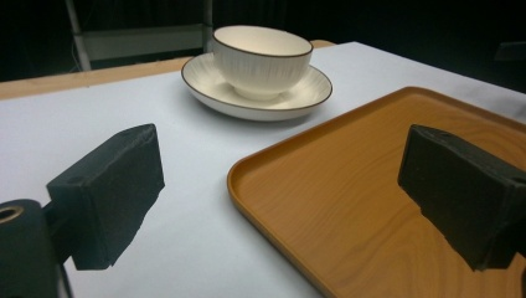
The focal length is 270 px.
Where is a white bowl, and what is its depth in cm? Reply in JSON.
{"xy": [262, 55], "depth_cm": 26.0}
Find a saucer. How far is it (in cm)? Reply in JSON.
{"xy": [246, 108], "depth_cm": 25.8}
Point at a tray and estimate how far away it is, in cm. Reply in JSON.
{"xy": [316, 193], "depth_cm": 21.3}
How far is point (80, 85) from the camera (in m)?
0.363
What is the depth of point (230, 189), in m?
0.190
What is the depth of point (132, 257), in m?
0.153
